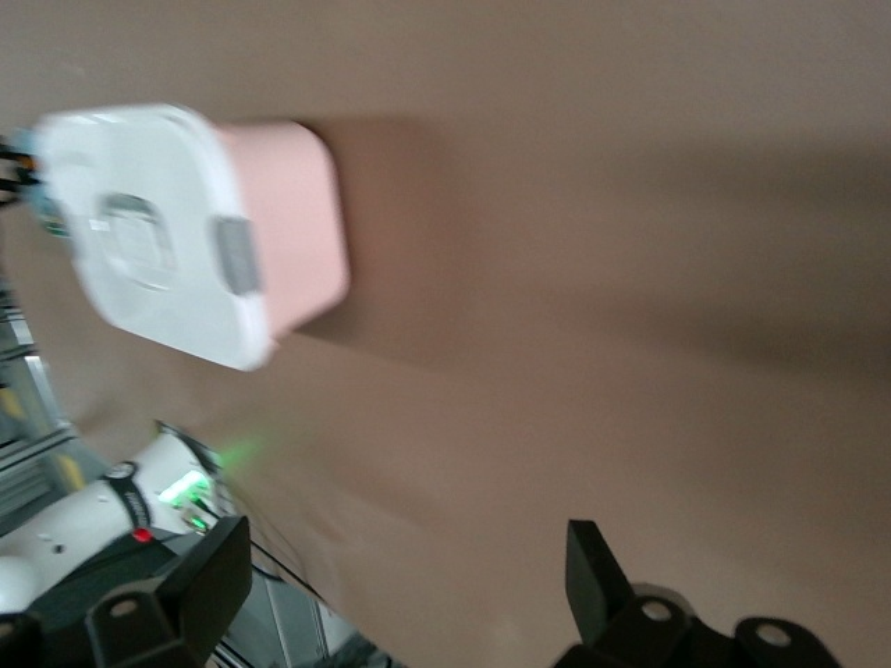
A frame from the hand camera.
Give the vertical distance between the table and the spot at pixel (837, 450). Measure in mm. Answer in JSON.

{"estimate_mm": 0}

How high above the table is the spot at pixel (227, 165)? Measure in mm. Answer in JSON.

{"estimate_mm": 136}

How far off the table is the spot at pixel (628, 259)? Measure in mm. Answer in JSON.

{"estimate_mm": 0}

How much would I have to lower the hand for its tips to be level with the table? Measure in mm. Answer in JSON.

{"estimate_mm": 313}

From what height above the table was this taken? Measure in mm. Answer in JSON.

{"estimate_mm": 407}

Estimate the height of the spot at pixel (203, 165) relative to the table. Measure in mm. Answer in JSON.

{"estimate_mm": 150}

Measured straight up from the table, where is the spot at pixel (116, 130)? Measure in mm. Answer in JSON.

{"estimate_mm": 155}

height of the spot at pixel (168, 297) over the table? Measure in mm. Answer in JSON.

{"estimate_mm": 152}

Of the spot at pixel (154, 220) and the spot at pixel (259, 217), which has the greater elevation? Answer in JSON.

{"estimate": "spot at pixel (154, 220)"}

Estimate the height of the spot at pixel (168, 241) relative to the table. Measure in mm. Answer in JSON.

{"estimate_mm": 152}

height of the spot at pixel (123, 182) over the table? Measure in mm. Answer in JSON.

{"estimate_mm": 154}

